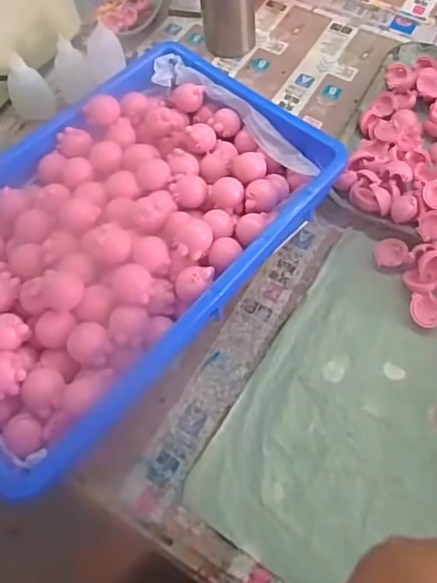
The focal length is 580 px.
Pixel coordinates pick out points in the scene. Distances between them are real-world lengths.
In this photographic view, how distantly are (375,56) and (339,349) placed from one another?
0.373 m

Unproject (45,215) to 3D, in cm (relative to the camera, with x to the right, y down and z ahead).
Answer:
(-14.9, -6.9, 51.1)

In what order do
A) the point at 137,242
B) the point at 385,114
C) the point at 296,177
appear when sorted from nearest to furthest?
the point at 137,242
the point at 296,177
the point at 385,114

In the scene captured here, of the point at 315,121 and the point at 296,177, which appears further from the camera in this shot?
the point at 315,121

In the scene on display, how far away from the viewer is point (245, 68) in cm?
66.2

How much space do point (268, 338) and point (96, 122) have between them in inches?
10.18

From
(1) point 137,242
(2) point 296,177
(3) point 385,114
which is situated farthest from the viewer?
(3) point 385,114

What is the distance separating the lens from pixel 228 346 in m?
0.522

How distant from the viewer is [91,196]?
1.701 ft

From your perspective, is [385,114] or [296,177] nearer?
[296,177]

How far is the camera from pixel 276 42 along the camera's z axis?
678 millimetres

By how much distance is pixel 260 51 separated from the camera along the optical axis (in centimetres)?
67.2

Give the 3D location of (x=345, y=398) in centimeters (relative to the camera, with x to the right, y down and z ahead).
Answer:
(10.5, 8.3, 49.2)

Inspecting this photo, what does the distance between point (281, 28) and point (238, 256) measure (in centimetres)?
37.8

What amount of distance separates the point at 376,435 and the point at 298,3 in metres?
0.538

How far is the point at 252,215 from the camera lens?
1.628 ft

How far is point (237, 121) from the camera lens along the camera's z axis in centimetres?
55.7

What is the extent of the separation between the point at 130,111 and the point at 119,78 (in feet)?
0.129

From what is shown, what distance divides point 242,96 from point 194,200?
12.4cm

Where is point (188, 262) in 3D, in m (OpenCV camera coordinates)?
(-0.023, -0.026, 0.477)

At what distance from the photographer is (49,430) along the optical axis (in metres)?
0.459

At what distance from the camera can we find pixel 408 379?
0.494 meters
